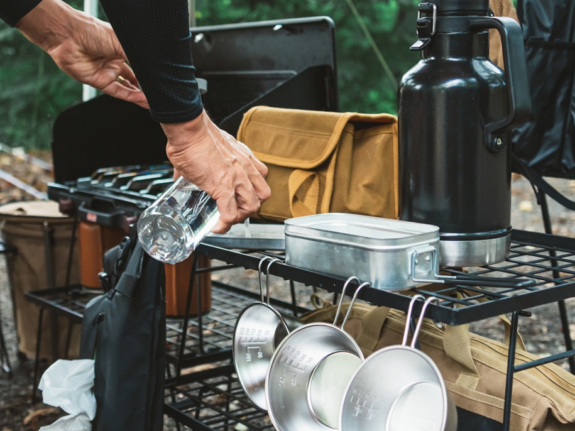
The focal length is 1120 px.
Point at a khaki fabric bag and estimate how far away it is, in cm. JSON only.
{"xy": [538, 398], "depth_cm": 131.7}
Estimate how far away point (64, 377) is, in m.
1.584
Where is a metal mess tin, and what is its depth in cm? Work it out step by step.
Pixel: (364, 249)
Opposite edges: (286, 238), (437, 259)
Span in the image = √((437 - 286)² + (259 - 238)²) = 152 px
Actual span ≈ 17.2 cm
Distance from the camera = focal length · actual span / span in the image = 1120 · 17.2 / 152 = 126.7 cm
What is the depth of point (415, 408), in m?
1.209
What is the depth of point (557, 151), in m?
1.889
